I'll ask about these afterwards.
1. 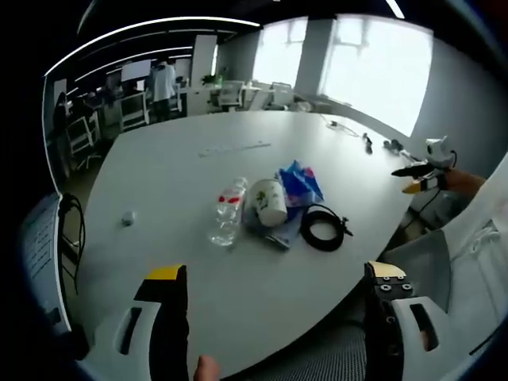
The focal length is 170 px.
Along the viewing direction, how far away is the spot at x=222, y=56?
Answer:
397.4 cm
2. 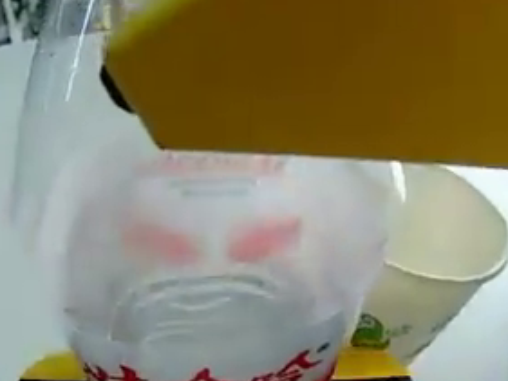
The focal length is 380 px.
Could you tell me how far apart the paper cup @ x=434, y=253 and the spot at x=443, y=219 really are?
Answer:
1.5 cm
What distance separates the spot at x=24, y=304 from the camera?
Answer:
16.6 cm
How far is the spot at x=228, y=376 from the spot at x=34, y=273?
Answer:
16.9 cm
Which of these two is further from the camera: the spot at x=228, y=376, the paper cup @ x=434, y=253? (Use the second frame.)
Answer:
the paper cup @ x=434, y=253
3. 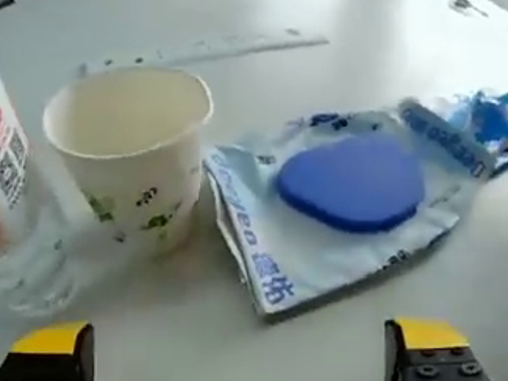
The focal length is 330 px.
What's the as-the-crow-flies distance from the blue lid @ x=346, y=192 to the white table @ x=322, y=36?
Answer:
28.8 cm
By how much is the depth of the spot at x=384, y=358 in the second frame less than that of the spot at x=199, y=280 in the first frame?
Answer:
14.5 cm
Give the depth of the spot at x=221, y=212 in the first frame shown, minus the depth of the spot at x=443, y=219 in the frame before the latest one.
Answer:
17.0 cm
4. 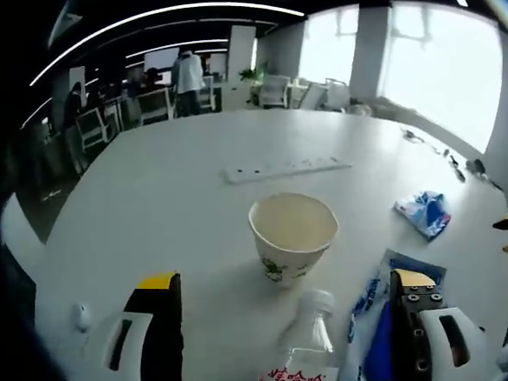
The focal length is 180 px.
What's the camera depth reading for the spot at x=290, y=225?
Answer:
17.4 cm
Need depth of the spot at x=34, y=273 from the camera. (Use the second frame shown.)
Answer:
18.4 cm
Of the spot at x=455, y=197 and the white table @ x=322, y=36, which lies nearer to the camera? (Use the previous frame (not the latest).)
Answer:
the spot at x=455, y=197
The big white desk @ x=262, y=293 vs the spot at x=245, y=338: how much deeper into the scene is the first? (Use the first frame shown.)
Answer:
6.2 cm
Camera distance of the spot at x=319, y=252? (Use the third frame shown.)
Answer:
17.4 cm
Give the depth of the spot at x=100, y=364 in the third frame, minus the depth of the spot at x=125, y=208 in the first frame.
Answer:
-18.6 cm
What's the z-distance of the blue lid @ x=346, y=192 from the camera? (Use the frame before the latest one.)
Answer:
19.6 cm
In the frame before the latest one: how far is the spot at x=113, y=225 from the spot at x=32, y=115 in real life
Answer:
19.6 cm
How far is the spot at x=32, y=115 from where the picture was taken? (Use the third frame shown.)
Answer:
25.2 cm
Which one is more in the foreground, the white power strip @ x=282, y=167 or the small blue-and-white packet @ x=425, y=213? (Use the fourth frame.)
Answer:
the small blue-and-white packet
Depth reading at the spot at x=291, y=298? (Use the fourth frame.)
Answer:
16.2 cm
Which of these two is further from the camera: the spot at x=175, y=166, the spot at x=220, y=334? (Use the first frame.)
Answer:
the spot at x=175, y=166
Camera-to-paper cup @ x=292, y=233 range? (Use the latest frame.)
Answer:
17.6 cm
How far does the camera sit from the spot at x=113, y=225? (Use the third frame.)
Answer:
14.5 cm
